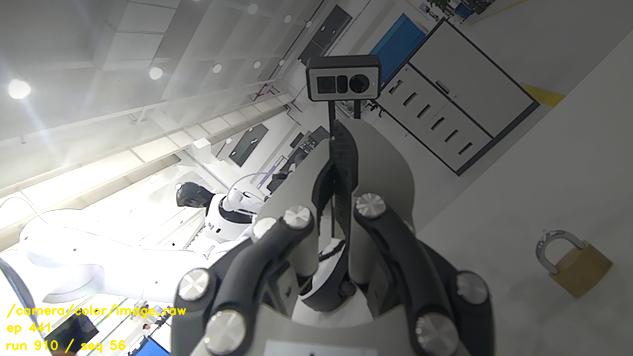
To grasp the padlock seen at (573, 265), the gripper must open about 43 mm.
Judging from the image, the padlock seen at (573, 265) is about 61 mm long.
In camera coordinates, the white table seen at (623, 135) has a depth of 301 mm.
